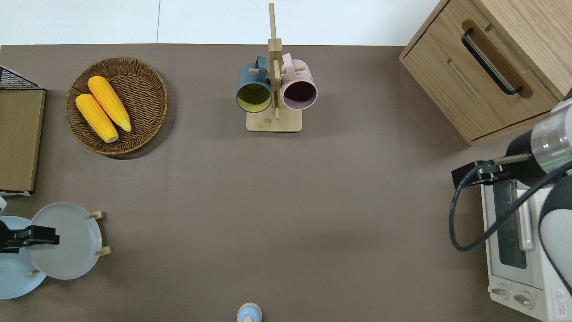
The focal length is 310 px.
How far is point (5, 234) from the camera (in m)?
0.574
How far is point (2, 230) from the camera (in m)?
0.573
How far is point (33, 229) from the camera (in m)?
0.602
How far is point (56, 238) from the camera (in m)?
0.678
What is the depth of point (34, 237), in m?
0.600
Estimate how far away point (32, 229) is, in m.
0.602
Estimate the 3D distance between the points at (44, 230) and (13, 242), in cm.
4.9
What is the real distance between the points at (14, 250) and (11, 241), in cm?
11.5
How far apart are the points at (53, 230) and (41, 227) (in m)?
0.030
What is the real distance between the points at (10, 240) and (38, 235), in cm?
4.2
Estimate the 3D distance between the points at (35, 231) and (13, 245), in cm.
5.0
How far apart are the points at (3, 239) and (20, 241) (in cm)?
3.8
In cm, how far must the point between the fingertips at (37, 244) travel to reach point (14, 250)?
4.2
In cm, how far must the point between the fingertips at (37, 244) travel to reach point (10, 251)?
4.6
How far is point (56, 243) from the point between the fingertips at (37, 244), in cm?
4.9
